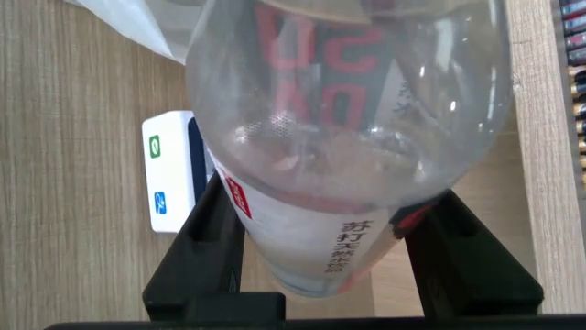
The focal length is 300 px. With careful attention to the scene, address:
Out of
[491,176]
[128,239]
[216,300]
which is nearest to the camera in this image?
[216,300]

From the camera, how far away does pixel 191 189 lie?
0.233 m

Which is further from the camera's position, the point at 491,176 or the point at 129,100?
the point at 491,176

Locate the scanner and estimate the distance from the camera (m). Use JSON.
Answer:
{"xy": [174, 183], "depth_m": 0.237}

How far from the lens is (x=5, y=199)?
0.660 feet

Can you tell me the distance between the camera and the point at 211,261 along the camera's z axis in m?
0.074

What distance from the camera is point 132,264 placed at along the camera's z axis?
0.250m

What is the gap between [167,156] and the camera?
0.239 meters

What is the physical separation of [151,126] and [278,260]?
20.3cm

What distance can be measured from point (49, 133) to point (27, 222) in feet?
0.215

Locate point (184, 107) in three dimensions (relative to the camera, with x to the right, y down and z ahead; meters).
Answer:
(-0.107, -0.057, 0.297)

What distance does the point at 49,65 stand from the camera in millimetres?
225

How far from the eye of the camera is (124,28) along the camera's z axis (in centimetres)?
22.5

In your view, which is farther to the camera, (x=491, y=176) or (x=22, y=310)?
(x=491, y=176)

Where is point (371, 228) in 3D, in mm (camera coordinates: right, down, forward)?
(18, 15, 69)

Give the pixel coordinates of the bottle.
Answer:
[352, 137]

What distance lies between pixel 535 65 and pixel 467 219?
0.637 feet

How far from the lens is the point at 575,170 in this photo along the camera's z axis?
7.48 inches

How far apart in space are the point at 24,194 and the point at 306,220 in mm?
239
